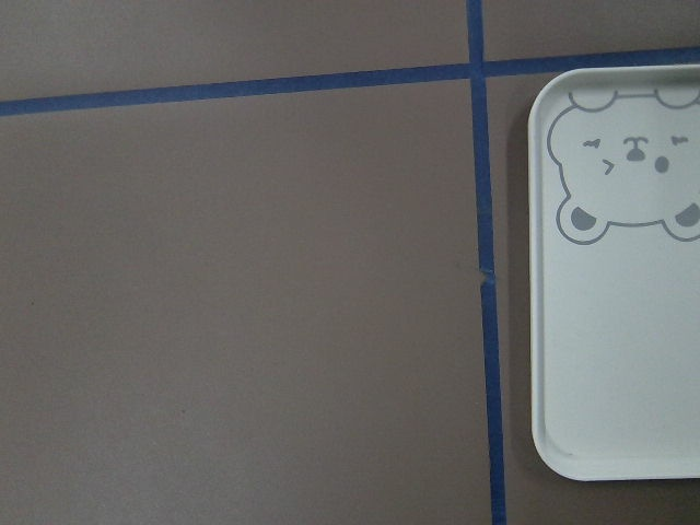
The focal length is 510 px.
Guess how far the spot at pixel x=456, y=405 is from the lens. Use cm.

Its depth is about 34.9cm.

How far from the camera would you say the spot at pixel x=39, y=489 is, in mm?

Roughly 367mm from the viewpoint.

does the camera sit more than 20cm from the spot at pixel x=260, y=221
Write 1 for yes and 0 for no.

1

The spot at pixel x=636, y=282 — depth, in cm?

Approximately 33.6cm.

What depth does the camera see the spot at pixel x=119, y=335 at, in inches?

About 14.1in.

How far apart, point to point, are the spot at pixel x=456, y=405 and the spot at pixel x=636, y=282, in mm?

Looks like 144mm.

